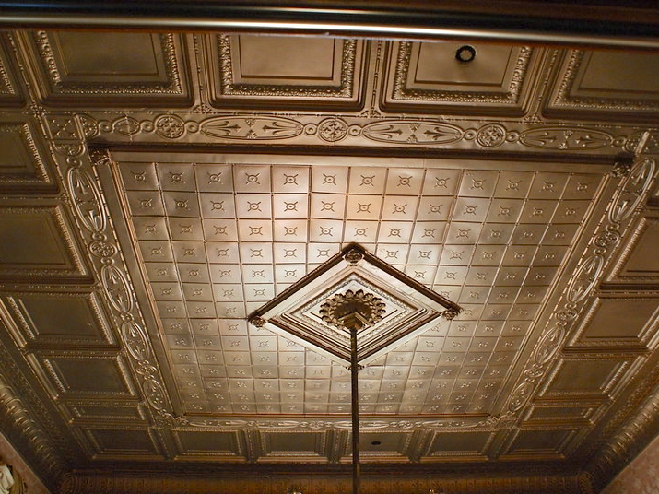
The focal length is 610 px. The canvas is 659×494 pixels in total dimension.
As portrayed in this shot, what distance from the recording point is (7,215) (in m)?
3.50

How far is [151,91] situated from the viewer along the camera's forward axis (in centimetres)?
290

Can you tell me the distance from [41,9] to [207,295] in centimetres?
288

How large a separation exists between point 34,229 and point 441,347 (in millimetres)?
2924

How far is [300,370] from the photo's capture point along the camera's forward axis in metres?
4.90

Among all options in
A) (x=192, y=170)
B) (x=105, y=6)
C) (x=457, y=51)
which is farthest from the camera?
(x=192, y=170)

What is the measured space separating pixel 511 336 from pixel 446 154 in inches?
76.1

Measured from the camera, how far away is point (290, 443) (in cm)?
595

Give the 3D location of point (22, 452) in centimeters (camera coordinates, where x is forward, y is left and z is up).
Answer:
(543, 272, -182)

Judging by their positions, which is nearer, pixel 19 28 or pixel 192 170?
pixel 19 28

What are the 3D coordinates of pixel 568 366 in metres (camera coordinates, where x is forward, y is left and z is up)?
(4.87, -1.91, -0.96)

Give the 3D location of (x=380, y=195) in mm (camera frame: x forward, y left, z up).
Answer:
(3436, -286, 288)

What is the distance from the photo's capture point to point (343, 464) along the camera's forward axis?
6.22m

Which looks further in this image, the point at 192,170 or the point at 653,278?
the point at 653,278

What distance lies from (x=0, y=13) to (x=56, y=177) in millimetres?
2107

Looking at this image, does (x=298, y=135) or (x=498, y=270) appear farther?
(x=498, y=270)

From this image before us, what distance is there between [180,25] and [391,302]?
3.05 metres

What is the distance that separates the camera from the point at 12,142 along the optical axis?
10.2 ft

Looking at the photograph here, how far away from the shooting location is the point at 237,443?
19.4 ft

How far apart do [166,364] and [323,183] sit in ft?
7.28

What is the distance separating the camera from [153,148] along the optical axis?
316 centimetres

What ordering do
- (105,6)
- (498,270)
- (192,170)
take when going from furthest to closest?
1. (498,270)
2. (192,170)
3. (105,6)

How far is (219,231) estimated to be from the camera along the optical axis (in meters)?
3.63
